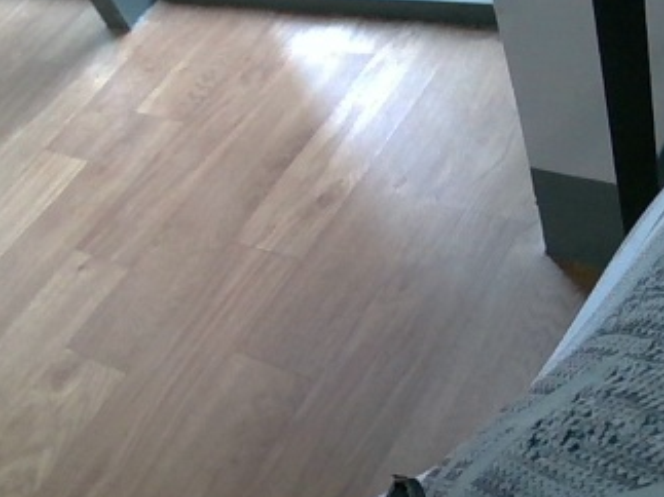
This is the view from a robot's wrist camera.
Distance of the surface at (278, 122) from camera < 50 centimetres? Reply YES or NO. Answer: NO
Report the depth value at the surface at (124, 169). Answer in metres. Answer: 1.170 metres
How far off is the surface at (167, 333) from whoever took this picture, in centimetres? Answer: 90.5 centimetres
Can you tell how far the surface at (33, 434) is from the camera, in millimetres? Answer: 873 millimetres
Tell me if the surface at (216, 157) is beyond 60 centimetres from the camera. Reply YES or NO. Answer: YES
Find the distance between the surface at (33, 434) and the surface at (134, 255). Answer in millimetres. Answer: 255 millimetres
